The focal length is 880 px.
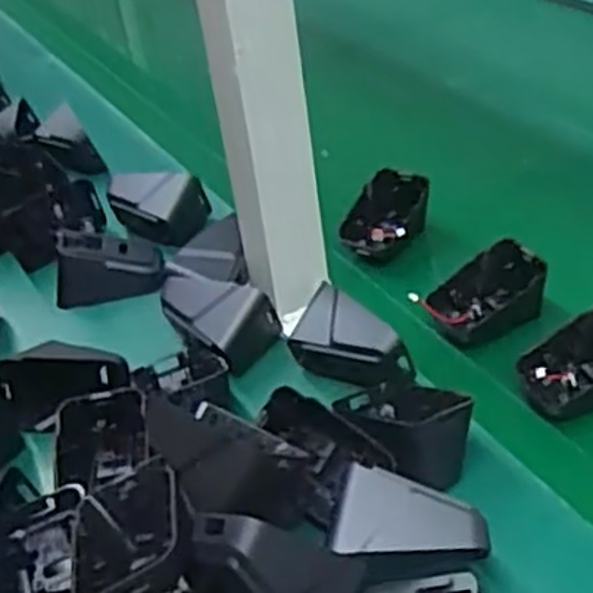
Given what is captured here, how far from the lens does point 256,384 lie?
20.60 inches

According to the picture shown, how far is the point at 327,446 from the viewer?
45.7 cm

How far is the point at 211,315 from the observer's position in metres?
0.528

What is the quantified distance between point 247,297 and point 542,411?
180mm

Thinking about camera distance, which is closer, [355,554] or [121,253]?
[355,554]

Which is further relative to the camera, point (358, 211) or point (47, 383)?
point (358, 211)

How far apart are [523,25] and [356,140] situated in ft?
0.721

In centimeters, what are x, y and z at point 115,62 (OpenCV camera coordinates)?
(-50.7, -65.9, 249.7)

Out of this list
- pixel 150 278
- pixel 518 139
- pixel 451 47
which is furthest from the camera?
pixel 451 47

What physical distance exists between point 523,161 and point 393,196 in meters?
0.154

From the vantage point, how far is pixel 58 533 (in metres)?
0.433

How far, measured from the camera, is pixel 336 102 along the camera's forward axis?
3.285 ft

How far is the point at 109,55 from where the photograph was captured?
2491 mm

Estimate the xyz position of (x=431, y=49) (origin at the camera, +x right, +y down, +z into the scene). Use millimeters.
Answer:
(143, -263, 912)

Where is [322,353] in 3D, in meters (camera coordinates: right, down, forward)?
(0.016, 0.032, 0.504)

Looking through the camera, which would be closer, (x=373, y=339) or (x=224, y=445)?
(x=224, y=445)

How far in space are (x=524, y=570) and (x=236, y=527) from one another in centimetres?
14.1

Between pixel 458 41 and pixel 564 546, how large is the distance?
0.631m

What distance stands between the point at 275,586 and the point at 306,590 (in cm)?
1.4

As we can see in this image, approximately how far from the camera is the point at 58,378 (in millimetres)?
507

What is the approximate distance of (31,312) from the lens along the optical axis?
598 mm

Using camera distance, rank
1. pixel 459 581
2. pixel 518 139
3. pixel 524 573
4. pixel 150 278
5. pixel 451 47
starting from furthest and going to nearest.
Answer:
1. pixel 451 47
2. pixel 518 139
3. pixel 150 278
4. pixel 524 573
5. pixel 459 581

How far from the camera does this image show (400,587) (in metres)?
0.374
